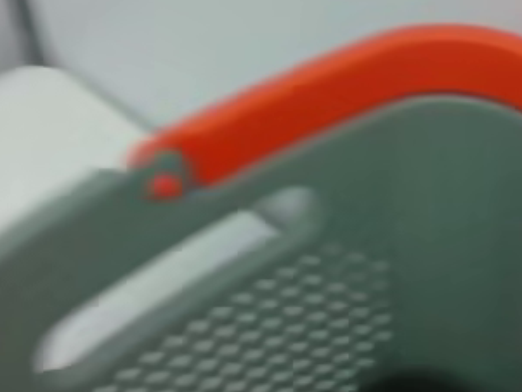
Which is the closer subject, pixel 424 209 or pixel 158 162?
pixel 158 162

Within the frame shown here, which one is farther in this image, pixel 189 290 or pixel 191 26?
pixel 191 26

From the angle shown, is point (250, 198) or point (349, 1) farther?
point (349, 1)

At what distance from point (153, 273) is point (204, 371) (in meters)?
0.18

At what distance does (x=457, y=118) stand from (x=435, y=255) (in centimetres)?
6.6

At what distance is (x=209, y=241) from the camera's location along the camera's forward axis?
0.57m

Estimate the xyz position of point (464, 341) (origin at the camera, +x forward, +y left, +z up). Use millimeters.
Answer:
(444, -86, -62)

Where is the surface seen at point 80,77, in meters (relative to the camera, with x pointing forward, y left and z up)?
(0.710, 0.121, 0.080)

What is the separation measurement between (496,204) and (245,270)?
9.8 cm

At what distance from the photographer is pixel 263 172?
0.36 m

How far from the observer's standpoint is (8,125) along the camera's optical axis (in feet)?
2.19

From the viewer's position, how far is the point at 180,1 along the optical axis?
564 mm

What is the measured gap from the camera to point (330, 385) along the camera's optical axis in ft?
1.45

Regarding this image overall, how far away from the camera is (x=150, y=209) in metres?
0.33

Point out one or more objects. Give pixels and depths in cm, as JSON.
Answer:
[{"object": "storage bin", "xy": [174, 324], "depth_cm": 36.9}]

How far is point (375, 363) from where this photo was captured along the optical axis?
448 millimetres

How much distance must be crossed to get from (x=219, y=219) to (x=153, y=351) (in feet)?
0.18

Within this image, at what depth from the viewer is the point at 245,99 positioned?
0.35 metres
